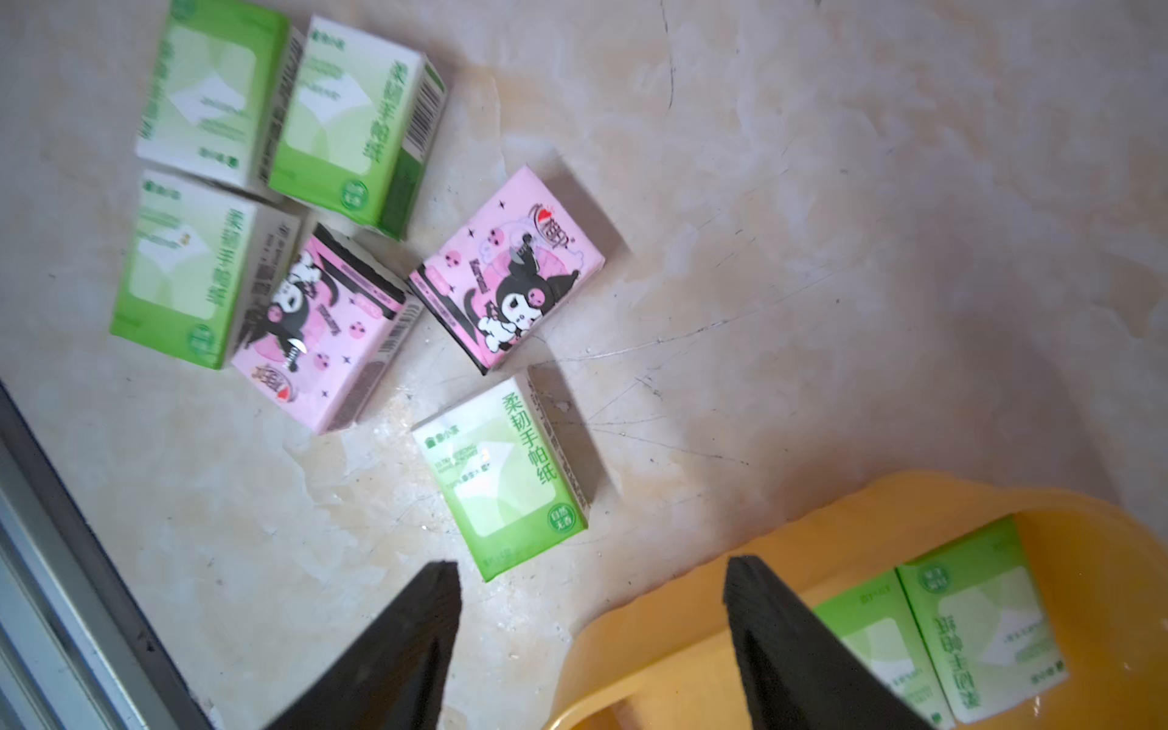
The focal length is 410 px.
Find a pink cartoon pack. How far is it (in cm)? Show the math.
Pixel: (517, 260)
Edge pixels: (444, 325), (566, 213)
Apparent span = sqrt((566 - 444)^2 + (325 - 213)^2) = 166 px
Actual span: about 7.2 cm
Distance = focal length * actual span / apparent span = 410 * 7.2 / 166 = 17.8 cm
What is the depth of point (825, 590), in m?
0.14
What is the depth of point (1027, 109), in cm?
20.0
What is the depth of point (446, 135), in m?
0.21
